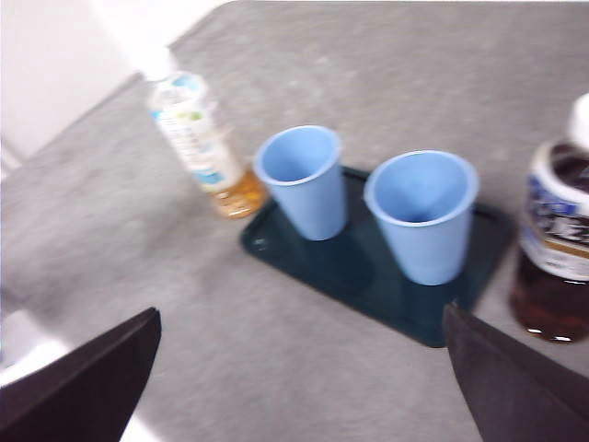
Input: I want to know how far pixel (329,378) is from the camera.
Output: About 36.8 cm.
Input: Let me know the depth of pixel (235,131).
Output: About 64.7 cm.
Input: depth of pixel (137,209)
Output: About 59.8 cm.
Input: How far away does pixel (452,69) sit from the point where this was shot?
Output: About 58.9 cm.
